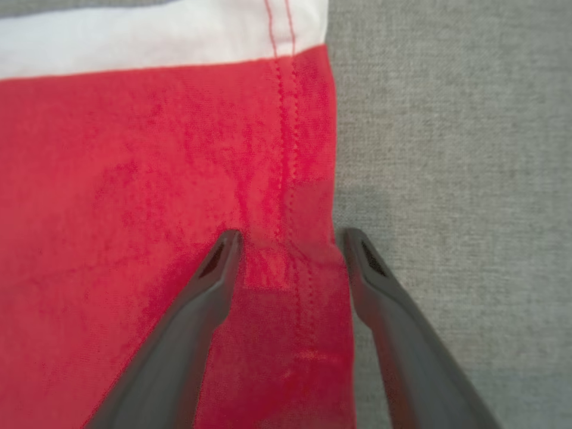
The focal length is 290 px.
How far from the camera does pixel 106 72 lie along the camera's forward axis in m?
0.101

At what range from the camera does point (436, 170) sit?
3.83 inches

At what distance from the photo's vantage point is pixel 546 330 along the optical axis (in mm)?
95

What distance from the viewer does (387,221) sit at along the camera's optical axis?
0.098m

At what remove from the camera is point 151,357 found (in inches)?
2.46

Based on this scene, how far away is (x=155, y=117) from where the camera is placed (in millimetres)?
100

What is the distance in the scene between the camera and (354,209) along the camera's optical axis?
9.8 centimetres

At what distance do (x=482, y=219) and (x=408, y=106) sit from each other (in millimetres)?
44

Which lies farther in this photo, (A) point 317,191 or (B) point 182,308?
(A) point 317,191

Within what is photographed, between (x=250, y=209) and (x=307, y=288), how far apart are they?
32 mm

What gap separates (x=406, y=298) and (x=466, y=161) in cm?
5.3

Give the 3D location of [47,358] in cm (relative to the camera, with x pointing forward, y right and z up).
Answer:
(10.0, -8.4, -5.1)

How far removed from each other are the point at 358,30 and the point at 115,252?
113 mm

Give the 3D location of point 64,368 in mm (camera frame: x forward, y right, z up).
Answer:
(99, -78, -54)

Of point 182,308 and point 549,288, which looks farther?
point 549,288

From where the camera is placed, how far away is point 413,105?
0.098 m

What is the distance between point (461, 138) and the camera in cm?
9.7

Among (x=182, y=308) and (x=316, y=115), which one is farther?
(x=316, y=115)

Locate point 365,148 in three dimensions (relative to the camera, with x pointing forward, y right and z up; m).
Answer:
(0.098, 0.026, 0.022)

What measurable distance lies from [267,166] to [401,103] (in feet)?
0.163
